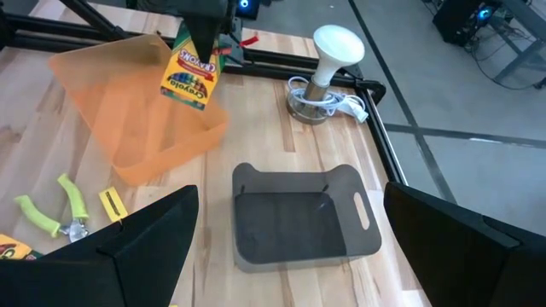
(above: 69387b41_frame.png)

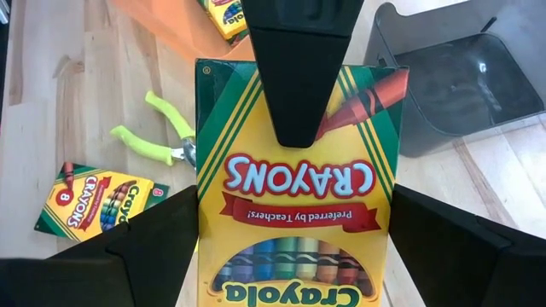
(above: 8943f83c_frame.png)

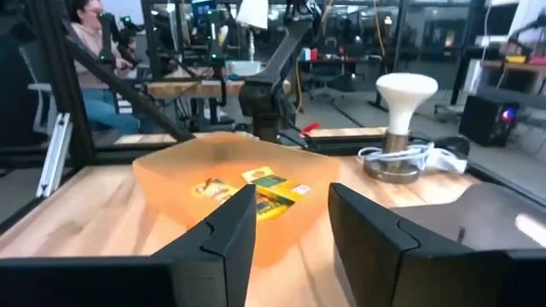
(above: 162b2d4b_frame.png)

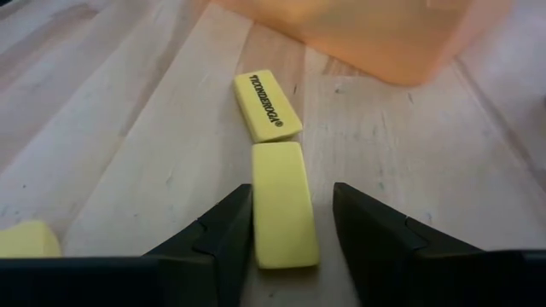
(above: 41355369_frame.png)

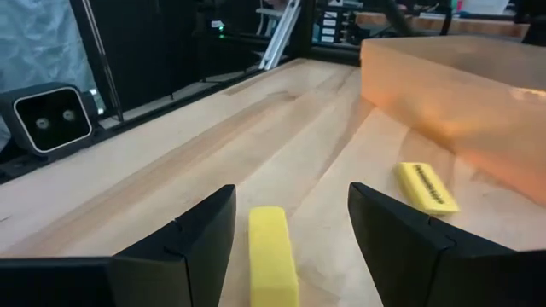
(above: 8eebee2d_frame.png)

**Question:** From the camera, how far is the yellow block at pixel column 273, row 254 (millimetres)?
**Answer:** 135 millimetres.

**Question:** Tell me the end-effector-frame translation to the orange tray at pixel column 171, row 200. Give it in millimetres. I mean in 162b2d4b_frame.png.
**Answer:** Left 142 millimetres, down 133 millimetres, forward 221 millimetres.

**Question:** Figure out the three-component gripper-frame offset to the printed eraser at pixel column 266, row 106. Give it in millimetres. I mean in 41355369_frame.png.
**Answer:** Left 13 millimetres, up 29 millimetres, forward 38 millimetres.

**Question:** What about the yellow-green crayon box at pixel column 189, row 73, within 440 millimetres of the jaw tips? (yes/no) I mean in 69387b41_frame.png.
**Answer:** Yes.

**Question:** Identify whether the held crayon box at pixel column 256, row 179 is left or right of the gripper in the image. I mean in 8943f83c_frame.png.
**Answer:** Left.

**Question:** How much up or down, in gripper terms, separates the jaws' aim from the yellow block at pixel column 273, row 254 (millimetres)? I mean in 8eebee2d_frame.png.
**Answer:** Down 39 millimetres.

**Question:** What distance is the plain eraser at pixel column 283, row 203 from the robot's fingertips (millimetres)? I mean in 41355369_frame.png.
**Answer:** 11 millimetres.

